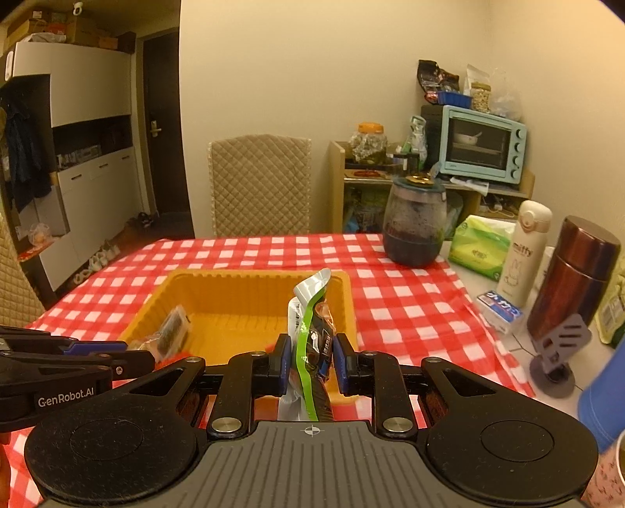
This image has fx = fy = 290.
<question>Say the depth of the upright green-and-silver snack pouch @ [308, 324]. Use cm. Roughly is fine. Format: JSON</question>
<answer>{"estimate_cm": 13}</answer>
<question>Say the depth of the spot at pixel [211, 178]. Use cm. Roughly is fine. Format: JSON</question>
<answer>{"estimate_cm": 113}</answer>
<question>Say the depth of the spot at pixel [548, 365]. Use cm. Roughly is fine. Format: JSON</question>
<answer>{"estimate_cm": 27}</answer>
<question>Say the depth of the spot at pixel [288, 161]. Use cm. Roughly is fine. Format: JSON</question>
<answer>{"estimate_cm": 115}</answer>
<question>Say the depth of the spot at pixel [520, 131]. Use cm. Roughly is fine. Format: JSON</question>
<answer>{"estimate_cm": 95}</answer>
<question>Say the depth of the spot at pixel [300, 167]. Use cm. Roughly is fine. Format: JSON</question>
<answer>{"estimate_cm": 116}</answer>
